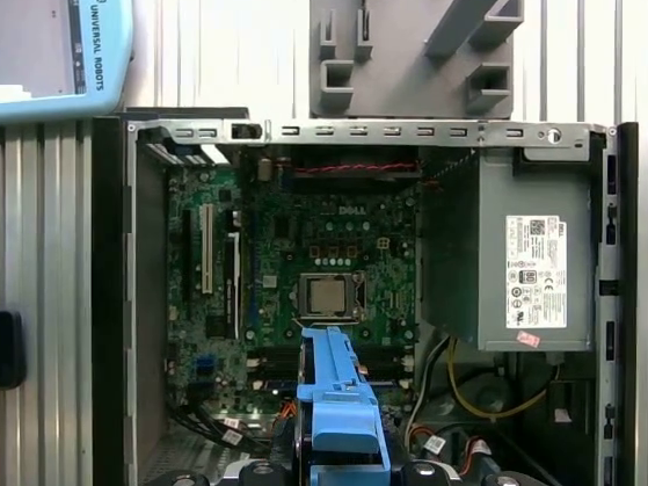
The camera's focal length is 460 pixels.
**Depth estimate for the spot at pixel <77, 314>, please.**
45.5 centimetres

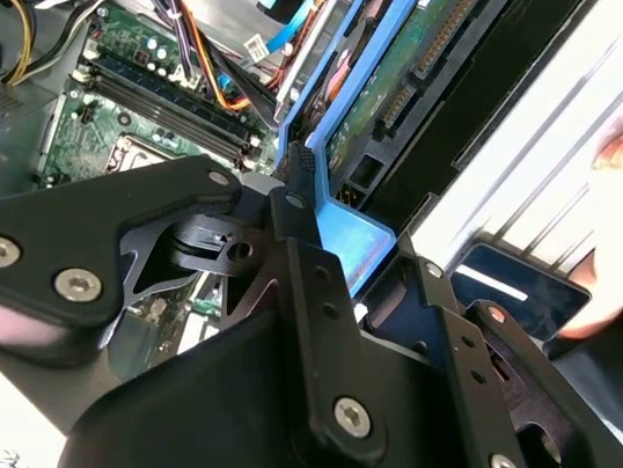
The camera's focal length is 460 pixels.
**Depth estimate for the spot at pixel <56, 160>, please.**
40.7 centimetres

